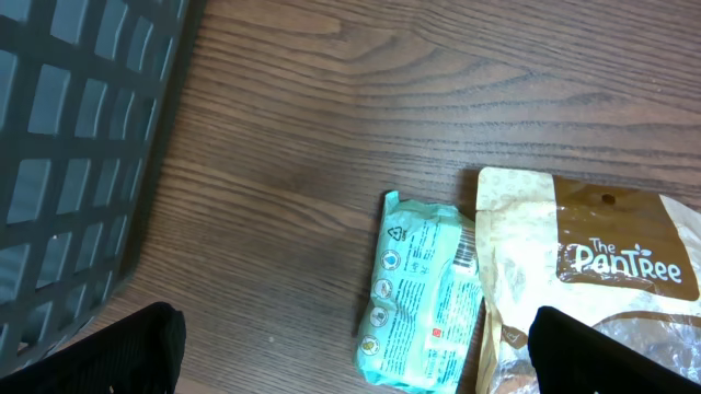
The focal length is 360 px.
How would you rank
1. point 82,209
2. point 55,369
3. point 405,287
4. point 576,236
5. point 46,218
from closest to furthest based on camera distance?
point 55,369
point 46,218
point 82,209
point 576,236
point 405,287

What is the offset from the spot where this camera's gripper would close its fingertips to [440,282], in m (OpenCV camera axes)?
(0.058, 0.021, 0.132)

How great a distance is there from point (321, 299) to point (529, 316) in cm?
13.6

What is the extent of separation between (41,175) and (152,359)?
10.5cm

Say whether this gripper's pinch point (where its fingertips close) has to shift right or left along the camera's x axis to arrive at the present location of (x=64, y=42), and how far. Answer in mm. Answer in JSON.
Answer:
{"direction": "left", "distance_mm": 105}

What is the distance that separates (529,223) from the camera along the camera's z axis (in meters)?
0.201

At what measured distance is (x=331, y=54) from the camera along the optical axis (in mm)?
243

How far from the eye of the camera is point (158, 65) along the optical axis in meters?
0.199

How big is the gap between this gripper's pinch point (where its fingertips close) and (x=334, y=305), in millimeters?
169

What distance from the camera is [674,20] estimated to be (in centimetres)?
22.6

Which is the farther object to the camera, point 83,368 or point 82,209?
point 82,209

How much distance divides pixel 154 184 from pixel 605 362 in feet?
0.890

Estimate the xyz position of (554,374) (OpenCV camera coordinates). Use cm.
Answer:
(4.8, 4.2, 8.4)

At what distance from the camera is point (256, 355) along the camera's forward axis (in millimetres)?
265

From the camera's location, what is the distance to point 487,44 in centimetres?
23.5

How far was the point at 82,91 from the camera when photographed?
147 millimetres

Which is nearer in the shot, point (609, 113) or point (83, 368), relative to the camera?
point (83, 368)

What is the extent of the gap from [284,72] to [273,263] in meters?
0.135

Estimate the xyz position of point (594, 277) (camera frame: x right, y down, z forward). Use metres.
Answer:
(0.131, 0.043, 0.191)

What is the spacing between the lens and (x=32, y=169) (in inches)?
5.28

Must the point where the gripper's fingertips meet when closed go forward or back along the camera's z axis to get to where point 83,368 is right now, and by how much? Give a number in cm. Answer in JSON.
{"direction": "back", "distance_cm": 3.1}

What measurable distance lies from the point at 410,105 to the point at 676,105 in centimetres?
17.3

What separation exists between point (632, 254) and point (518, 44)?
145 millimetres

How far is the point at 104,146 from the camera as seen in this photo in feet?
0.571

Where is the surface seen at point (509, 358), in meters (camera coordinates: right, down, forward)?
(0.103, 0.105, 0.230)

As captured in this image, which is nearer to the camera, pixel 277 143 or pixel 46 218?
pixel 46 218

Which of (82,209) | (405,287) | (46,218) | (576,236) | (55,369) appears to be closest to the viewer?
(55,369)
